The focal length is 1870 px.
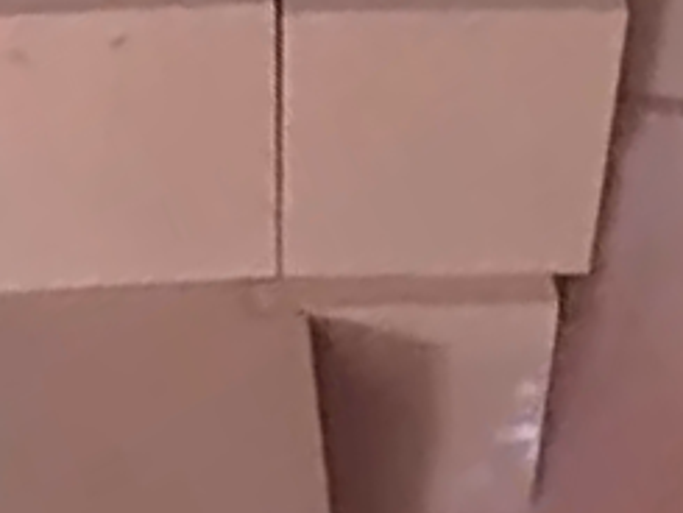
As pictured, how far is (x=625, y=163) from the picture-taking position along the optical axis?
732mm

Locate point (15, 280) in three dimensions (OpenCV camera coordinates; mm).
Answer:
(-108, 8, 624)

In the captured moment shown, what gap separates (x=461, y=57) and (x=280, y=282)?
98 millimetres

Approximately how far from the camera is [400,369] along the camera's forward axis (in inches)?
25.77

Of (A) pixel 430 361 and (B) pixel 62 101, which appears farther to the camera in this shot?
(A) pixel 430 361

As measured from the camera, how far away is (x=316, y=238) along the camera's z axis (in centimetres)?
63.9

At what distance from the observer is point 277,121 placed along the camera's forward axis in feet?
2.006

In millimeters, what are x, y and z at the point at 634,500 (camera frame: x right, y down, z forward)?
(113, 94, 715)

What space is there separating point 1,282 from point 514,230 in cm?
17.5

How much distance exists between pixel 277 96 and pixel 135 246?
0.072 m

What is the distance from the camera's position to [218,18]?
0.589 metres

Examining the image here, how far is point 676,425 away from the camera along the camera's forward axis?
735mm

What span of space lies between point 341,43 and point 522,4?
59 mm

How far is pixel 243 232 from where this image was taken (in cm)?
63.5

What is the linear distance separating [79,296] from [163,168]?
5.3 centimetres

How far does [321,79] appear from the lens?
23.73 inches

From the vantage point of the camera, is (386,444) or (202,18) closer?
(202,18)

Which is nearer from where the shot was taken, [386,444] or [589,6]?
[589,6]

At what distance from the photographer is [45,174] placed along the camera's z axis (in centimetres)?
60.8

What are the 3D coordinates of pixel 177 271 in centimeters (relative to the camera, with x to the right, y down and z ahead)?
(-5.6, 0.5, 63.5)

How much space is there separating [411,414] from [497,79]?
0.129 meters
